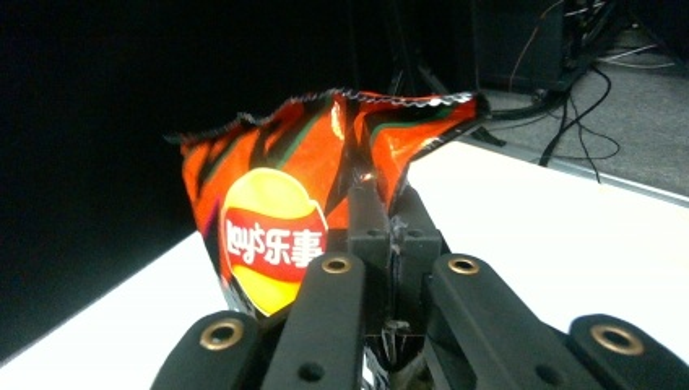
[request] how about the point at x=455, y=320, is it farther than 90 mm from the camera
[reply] No
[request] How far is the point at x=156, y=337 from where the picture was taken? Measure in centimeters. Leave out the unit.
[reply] 33.2
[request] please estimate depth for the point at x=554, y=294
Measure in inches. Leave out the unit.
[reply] 10.1
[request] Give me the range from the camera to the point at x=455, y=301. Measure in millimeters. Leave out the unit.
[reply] 64
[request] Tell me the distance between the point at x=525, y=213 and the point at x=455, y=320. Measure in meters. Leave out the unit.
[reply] 0.304
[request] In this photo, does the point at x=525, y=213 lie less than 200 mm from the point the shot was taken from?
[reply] No
